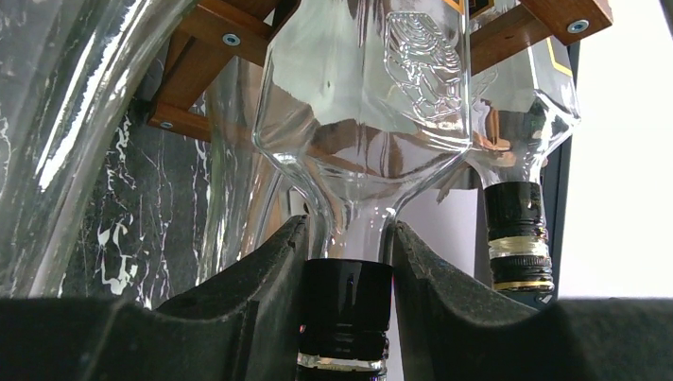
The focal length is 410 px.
[request] By what amount is the spot at column 324, row 137 deeper than the spot at column 410, row 288 in centimeters? Number only.
[reply] 2.6
[request] Identify whichever of the spot at column 662, row 265 and the spot at column 436, row 274 lies farther from the camera.
[reply] spot at column 662, row 265
[request] Distance of the spot at column 414, row 356 from the lens in centimeters? Number only.
[reply] 9.4
[request] How far off is the spot at column 324, row 137 from the spot at column 520, row 362 in centimeters? Number only.
[reply] 9.1
[request] Find the distance between the spot at column 104, row 293 and the camera. Give it in centimeters. Number only.
[reply] 22.6
[request] Please report the distance between the lens and the spot at column 520, row 362. Give it in centimeters. Number only.
[reply] 4.3
[request] Can you estimate how far the spot at column 436, row 274 is from the spot at column 662, row 265 in centimeters? Number only.
[reply] 72.3
